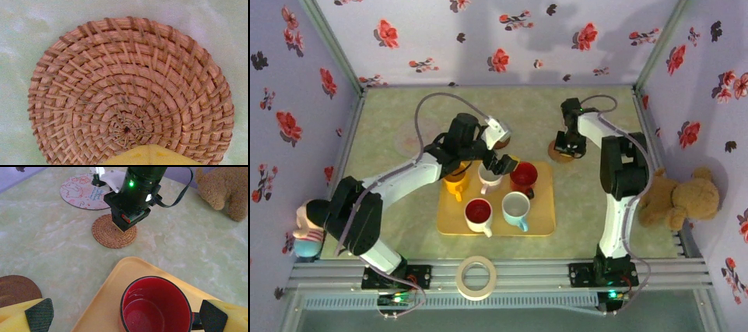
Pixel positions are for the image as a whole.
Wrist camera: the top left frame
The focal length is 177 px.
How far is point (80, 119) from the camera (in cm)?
9.0
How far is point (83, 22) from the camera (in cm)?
8.2
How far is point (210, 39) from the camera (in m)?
0.081
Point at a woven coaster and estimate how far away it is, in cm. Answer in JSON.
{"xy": [130, 88], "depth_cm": 8.3}
